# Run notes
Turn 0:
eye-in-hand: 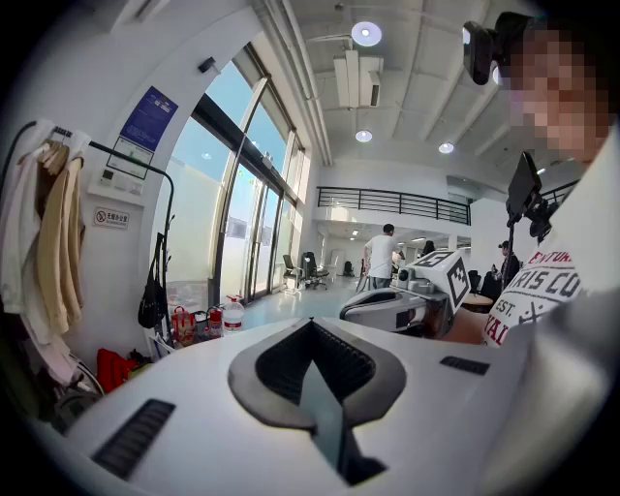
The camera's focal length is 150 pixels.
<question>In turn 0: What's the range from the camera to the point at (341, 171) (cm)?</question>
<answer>507</answer>
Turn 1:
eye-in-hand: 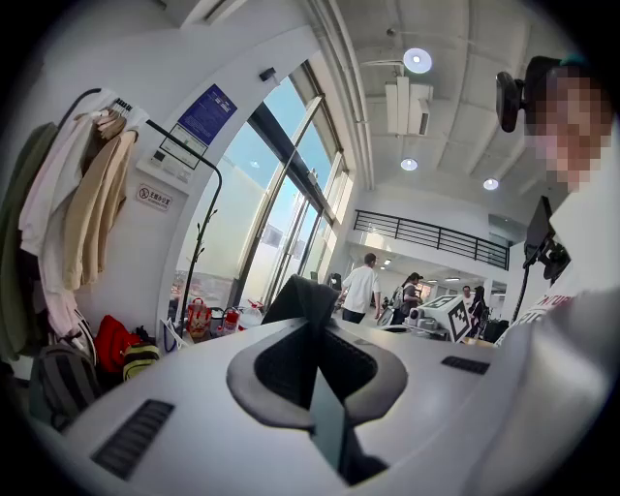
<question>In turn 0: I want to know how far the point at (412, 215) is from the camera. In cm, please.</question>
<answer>448</answer>
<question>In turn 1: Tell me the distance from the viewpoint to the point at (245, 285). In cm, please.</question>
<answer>203</answer>
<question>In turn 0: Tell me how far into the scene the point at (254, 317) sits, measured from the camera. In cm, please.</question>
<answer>205</answer>
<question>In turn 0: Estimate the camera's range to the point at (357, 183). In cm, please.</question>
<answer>494</answer>
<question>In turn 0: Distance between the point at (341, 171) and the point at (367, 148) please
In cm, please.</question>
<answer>145</answer>
